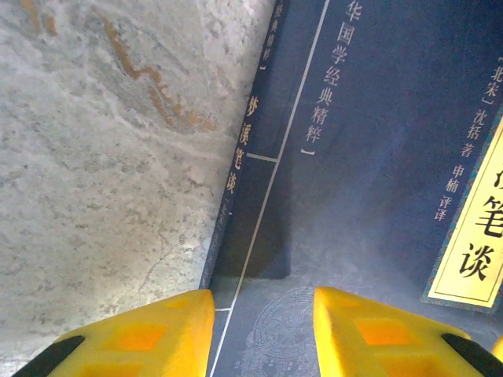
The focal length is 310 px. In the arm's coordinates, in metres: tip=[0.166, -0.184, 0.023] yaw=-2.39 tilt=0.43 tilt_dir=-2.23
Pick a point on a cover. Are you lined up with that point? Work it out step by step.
Cover: at (369, 157)
Spot straight below the gripper: (253, 295)
Gap right in the picture ~ 0.038 m
Gap up in the picture ~ 0.041 m
Picture right, in the arm's axes = (cos(yaw), sin(yaw)) = (cos(-2.39), sin(-2.39)) = (-0.731, -0.683)
Picture up, in the arm's axes = (-sin(yaw), cos(yaw)) = (0.683, -0.731)
Move = gap right * picture right + gap up * picture up = 0.038 * (-0.731, -0.683) + 0.041 * (0.683, -0.731) = (0.000, -0.056) m
Target = tip + move = (0.166, -0.184) + (0.000, -0.056) = (0.166, -0.240) m
Distance to move = sqrt(0.000**2 + (-0.056)**2) = 0.056 m
Lined up (within 0.02 m)? 0.056 >= 0.02, so no
